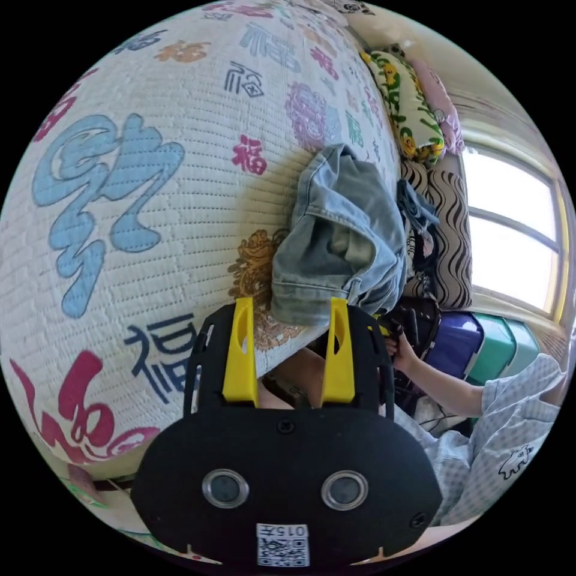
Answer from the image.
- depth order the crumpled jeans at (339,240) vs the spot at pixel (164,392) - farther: crumpled jeans at (339,240)
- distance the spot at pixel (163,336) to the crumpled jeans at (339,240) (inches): 7.2
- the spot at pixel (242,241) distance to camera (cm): 14.4
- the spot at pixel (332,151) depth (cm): 16.8
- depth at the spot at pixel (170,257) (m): 0.101
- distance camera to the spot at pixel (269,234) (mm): 165
